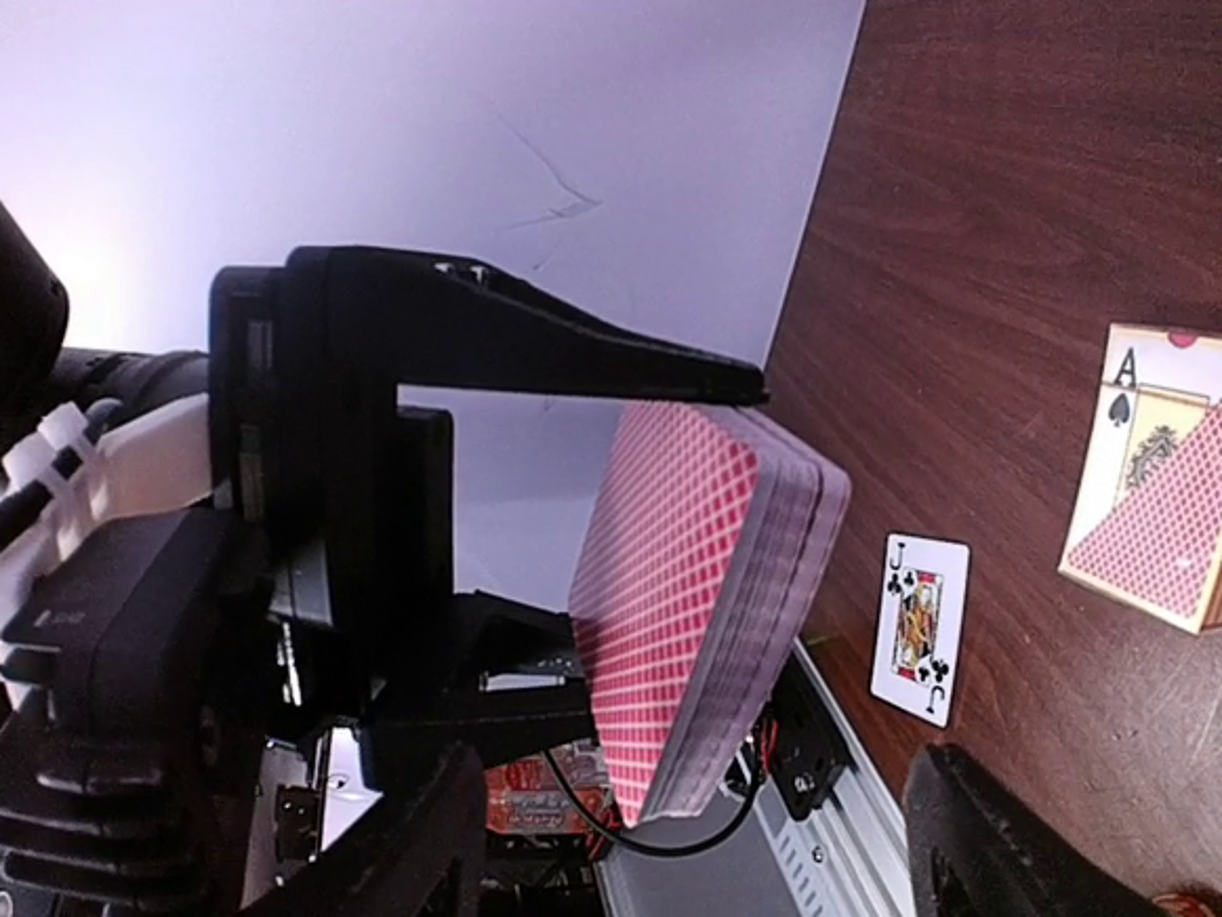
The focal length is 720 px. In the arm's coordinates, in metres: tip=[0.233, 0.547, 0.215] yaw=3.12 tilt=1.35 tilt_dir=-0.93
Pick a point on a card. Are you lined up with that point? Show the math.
Card: at (922, 571)
Spot straight below the gripper: (694, 791)
Gap right in the image ≈ -0.175 m (as if seen from straight overhead; perspective puts the point's pixel right of the landing spot)
Gap up in the image ≈ 0.085 m
Image right, in the arm's axes = (cos(yaw), sin(yaw)) = (cos(3.12), sin(3.12)) = (-1.000, 0.022)
Image up, in the arm's axes = (-sin(yaw), cos(yaw)) = (-0.022, -1.000)
Move = gap right × image right + gap up × image up = -0.175 × (-1.000, 0.022) + 0.085 × (-0.022, -1.000) = (0.173, -0.089) m
Goal = tip + move = (0.233, 0.547) + (0.173, -0.089) = (0.406, 0.458) m
Distance to move = √(0.173² + (-0.089)²) = 0.195 m
Lined up (within 0.02 m)? 0.195 ≥ 0.02, so no
